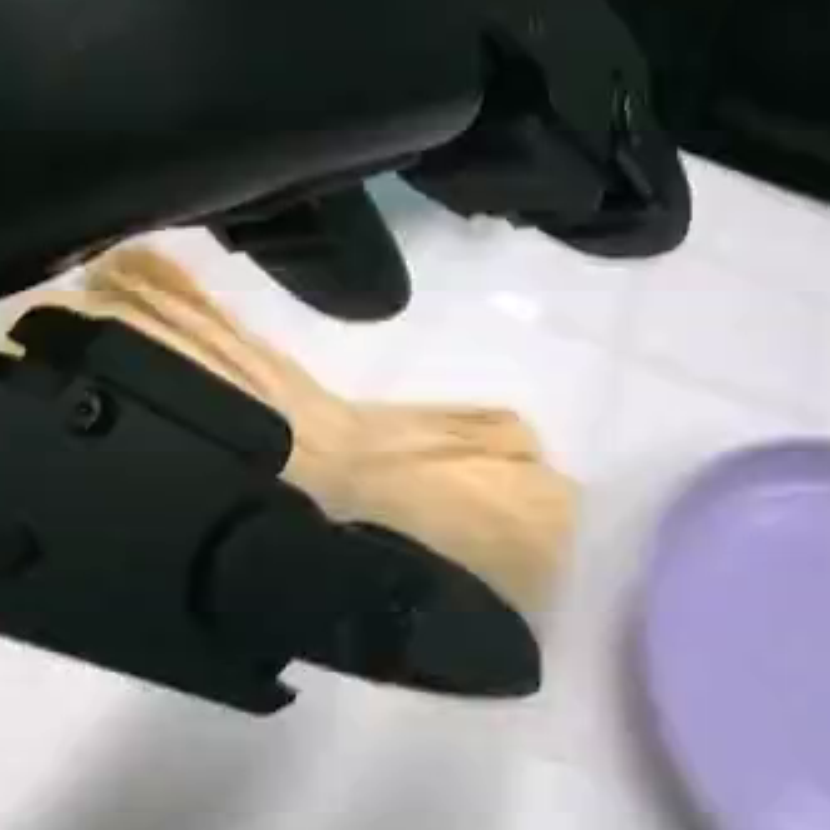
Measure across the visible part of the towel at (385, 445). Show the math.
Physical span ≈ 20.5 cm
Edges: (81, 294), (572, 539)
Span in the image = √((572 - 81)² + (539 - 294)²) = 549 px
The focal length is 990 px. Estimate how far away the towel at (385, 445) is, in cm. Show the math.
Depth = focal length × physical span / span in the image = 990 × 20.5 / 549 = 37.0 cm
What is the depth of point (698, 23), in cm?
76.1
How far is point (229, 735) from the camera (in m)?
0.281
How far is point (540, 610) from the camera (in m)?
0.336
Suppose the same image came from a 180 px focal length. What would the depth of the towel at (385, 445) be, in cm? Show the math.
Depth = focal length × physical span / span in the image = 180 × 20.5 / 549 = 6.7 cm
